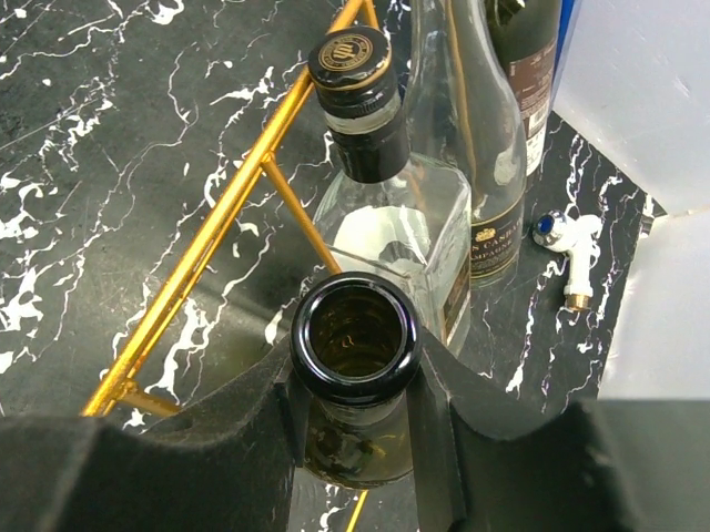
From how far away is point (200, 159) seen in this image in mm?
361

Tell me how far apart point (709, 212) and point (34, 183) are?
676mm

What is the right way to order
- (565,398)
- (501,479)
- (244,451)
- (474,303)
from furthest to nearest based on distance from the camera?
(565,398)
(474,303)
(244,451)
(501,479)

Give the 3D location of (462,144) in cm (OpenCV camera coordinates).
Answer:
(6.0, -6.8, 26.9)

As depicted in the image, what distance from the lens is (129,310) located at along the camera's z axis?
0.324 m

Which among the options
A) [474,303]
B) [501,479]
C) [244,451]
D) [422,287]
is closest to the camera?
[501,479]

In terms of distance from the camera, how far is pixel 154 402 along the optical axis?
145 mm

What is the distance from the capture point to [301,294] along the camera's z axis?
1.240ft

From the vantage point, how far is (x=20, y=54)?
0.321 m

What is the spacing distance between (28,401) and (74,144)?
0.168 metres

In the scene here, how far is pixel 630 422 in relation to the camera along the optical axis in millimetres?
32

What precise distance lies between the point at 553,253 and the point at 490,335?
12.4 centimetres

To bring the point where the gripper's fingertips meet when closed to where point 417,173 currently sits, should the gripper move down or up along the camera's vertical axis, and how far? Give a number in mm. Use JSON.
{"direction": "up", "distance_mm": 63}

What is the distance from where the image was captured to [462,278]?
285 mm

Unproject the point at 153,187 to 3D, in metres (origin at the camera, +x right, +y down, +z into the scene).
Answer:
(-0.142, -0.055, 0.343)

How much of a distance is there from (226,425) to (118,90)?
34.1 centimetres

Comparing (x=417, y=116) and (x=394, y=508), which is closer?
(x=417, y=116)

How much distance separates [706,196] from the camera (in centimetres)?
55.5

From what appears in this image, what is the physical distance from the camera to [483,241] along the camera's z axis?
0.330 metres

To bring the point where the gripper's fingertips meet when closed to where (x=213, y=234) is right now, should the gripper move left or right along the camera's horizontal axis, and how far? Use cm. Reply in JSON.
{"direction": "left", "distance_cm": 4.5}

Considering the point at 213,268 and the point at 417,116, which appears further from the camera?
the point at 213,268

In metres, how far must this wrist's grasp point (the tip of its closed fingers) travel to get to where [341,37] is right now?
0.100

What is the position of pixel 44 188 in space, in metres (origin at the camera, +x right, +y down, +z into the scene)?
(-0.201, -0.050, 0.315)

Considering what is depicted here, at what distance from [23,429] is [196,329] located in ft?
1.053

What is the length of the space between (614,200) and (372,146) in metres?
0.483

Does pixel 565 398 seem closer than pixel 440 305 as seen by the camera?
No

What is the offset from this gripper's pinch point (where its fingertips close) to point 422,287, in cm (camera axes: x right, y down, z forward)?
(3.1, -1.0, 8.1)
